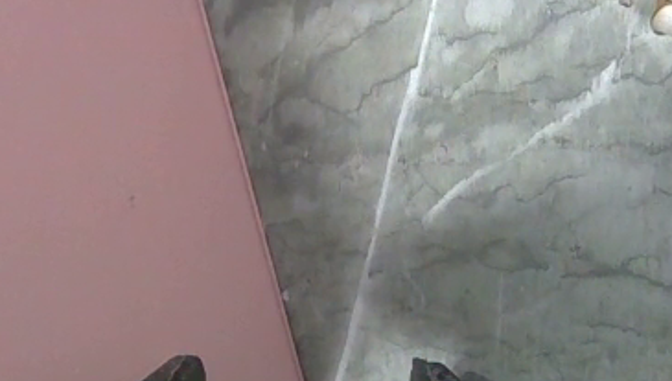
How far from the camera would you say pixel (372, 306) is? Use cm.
16.5

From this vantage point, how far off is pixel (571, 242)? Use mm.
128

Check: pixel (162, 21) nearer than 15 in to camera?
yes

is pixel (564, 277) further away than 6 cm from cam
yes

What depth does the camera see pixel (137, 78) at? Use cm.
18.3

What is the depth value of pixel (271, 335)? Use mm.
182

